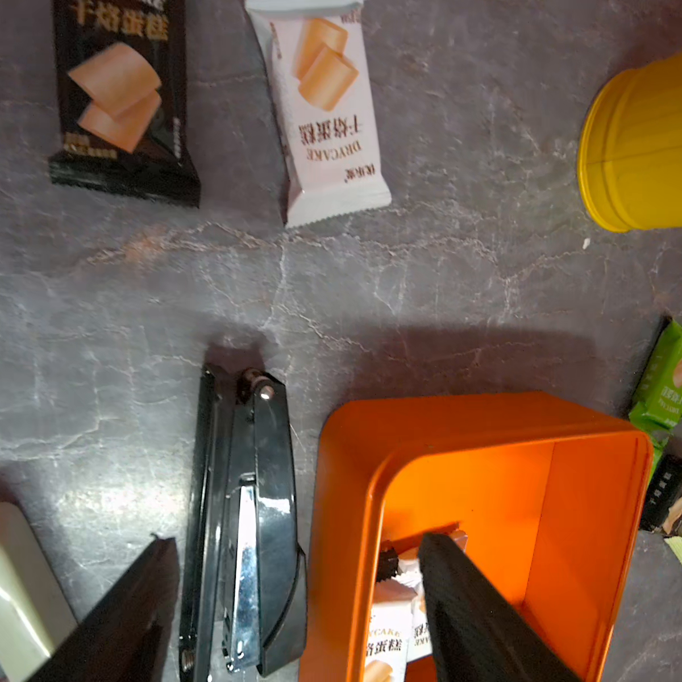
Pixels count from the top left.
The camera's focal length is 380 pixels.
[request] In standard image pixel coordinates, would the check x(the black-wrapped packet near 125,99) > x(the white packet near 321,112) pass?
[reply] No
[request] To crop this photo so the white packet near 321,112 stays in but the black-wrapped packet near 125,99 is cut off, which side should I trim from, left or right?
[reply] Left
